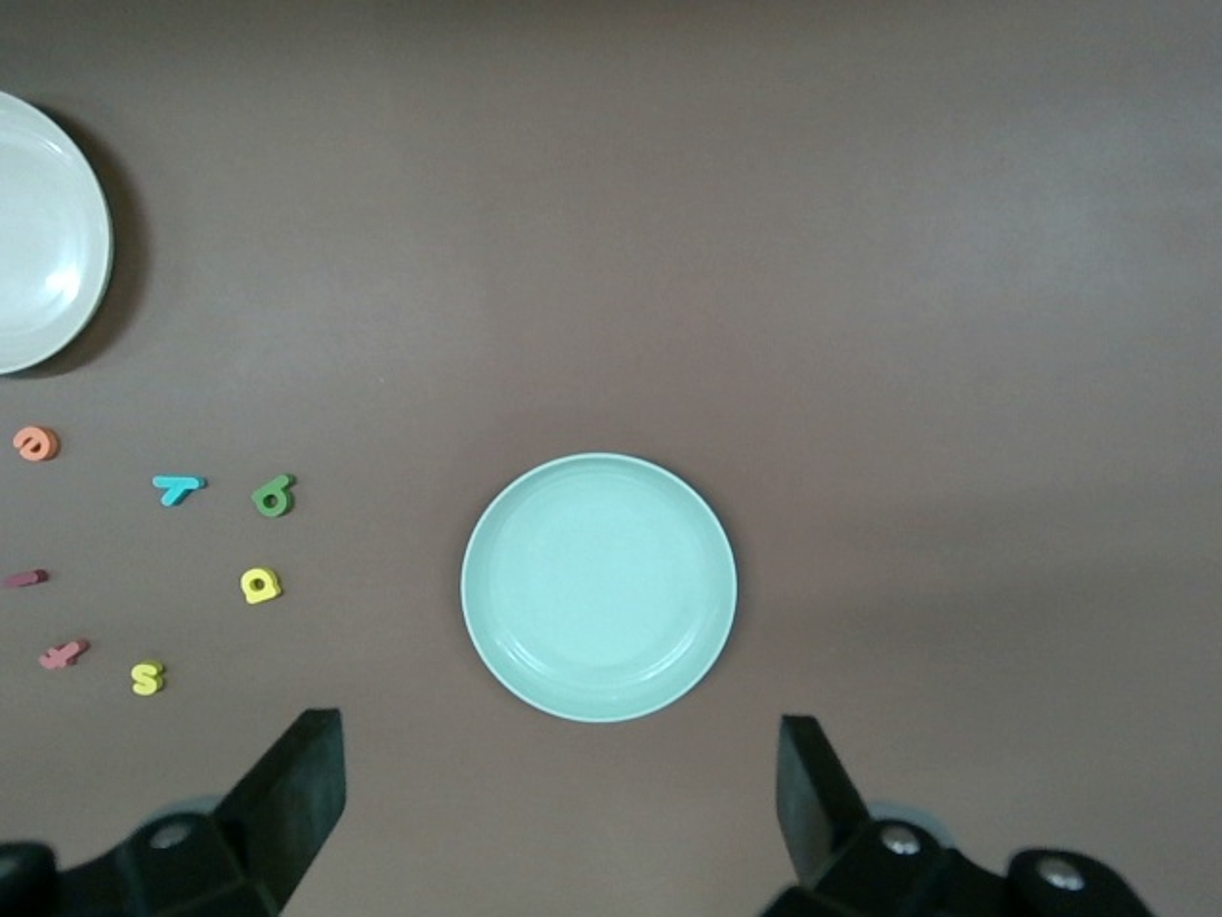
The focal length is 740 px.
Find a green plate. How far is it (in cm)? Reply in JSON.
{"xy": [600, 583], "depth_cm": 55.1}
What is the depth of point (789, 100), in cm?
51.9
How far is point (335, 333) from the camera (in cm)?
54.2
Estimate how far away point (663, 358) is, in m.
0.539
